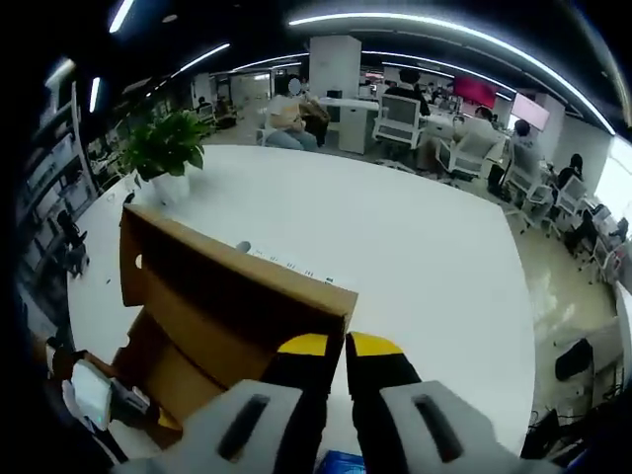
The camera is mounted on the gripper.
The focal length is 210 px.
1. How far is point (344, 196) to the potted plant at (166, 148), in centimetres?
58.2
2. Which is nearest the camera out of the potted plant at (166, 148) and point (432, 336)?
point (432, 336)
3. farther from camera: point (344, 196) or point (400, 279)?
point (344, 196)
4. distance from camera to point (425, 283), in centimetres?
38.3
5. Depth check: which is nearer the camera, point (446, 316) or point (392, 143)?
point (446, 316)
